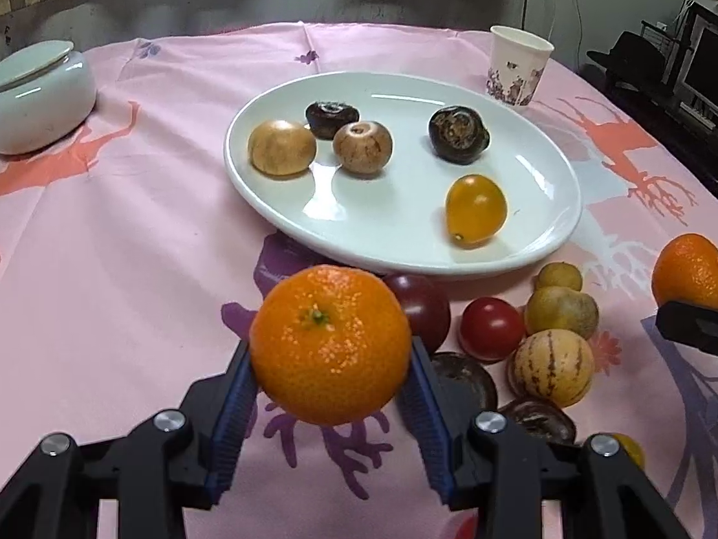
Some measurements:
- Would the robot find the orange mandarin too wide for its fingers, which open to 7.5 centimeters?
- Nope.
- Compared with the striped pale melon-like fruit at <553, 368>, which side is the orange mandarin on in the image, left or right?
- Left.
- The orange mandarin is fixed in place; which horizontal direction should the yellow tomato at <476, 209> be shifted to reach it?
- Left.
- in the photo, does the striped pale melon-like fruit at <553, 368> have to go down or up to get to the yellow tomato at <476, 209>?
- Up.
